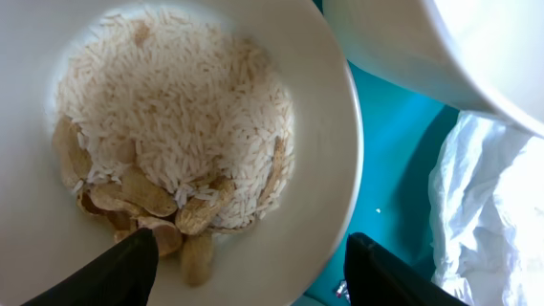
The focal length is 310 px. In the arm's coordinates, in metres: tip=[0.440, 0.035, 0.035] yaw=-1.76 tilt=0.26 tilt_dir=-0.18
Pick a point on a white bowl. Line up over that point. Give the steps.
White bowl: pixel (23, 239)
Going straight down, the gripper lands at: (249, 214)
Gap right in the picture ≈ -0.072 m
Gap up in the picture ≈ -0.001 m
Picture right, in the arm's axes = (cos(yaw), sin(yaw)) = (cos(-1.76), sin(-1.76)) = (-0.188, -0.982)
Picture up, in the arm's axes = (-sin(yaw), cos(yaw)) = (0.982, -0.188)
Move = gap right · picture right + gap up · picture up = -0.072 · (-0.188, -0.982) + (-0.001) · (0.982, -0.188) = (0.013, 0.071) m
Goal = tip + move = (0.440, 0.035) + (0.013, 0.071) = (0.453, 0.106) m
Distance to move = √(0.013² + 0.071²) = 0.072 m
Lined up before the move (within 0.02 m)? 0.072 ≥ 0.02, so no
